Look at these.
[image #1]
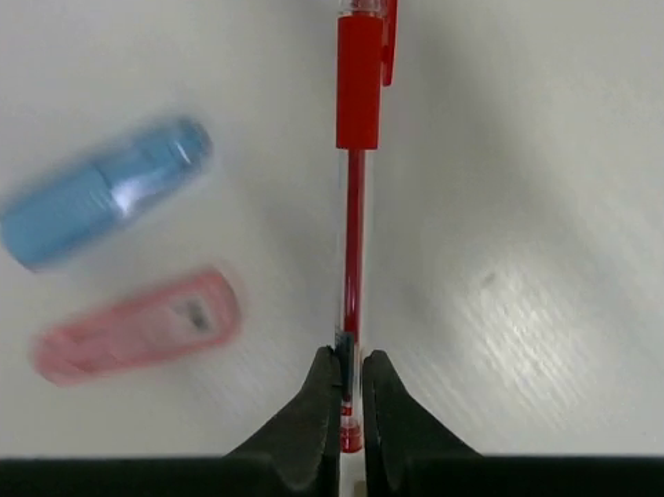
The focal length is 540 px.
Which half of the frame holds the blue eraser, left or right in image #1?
Left.
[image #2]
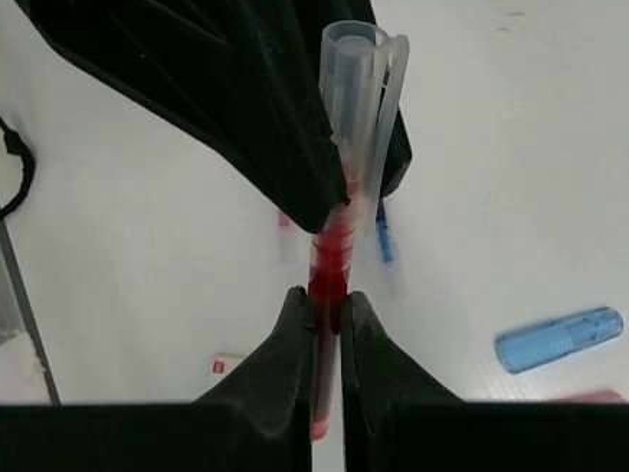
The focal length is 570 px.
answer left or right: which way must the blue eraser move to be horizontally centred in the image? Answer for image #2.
Left.
